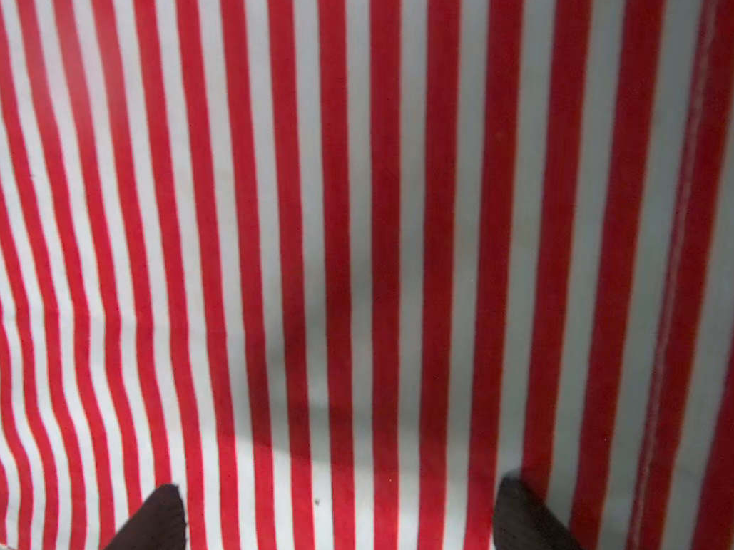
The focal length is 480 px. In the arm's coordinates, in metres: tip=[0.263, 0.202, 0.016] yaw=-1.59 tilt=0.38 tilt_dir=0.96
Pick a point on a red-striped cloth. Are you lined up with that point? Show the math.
Red-striped cloth: at (321, 169)
Going straight down, the gripper lands at: (349, 463)
Error right in the picture ≈ -0.006 m
Error up in the picture ≈ 0.061 m
Picture right, in the arm's axes = (cos(yaw), sin(yaw)) = (cos(-1.59), sin(-1.59)) = (-0.019, -1.000)
Picture up, in the arm's axes = (-sin(yaw), cos(yaw)) = (1.000, -0.019)
Move = error right × picture right + error up × picture up = -0.006 × (-0.019, -1.000) + 0.061 × (1.000, -0.019) = (0.061, 0.005) m
Goal = tip + move = (0.263, 0.202) + (0.061, 0.005) = (0.324, 0.207) m
Distance to move = √(0.061² + 0.005²) = 0.061 m
Lined up (within 0.02 m)? 0.061 ≥ 0.02, so no
